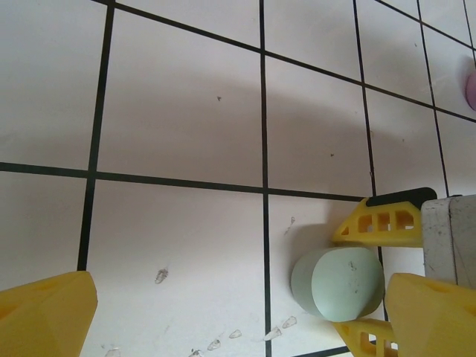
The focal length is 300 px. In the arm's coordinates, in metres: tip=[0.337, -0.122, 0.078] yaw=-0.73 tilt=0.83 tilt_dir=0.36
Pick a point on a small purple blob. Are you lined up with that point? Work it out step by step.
Small purple blob: pixel (471, 79)
Where the gripper would land if lowered straight down: (179, 275)
Offset right in the image ≈ 0.315 m
Offset up in the image ≈ 0.200 m
Image right, in the arm's axes = (cos(yaw), sin(yaw)) = (cos(-0.73), sin(-0.73)) = (0.745, -0.667)
Image up, in the arm's axes = (-sin(yaw), cos(yaw)) = (0.667, 0.745)
Move = offset right * image right + offset up * image up = 0.315 * (0.745, -0.667) + 0.200 * (0.667, 0.745) = (0.368, -0.061) m
New position = tip + move = (0.337, -0.122) + (0.368, -0.061) = (0.705, -0.183) m
Length of the move = sqrt(0.368^2 + (-0.061)^2) = 0.373 m
Lined up (within 0.02 m)? 0.373 >= 0.02, so no
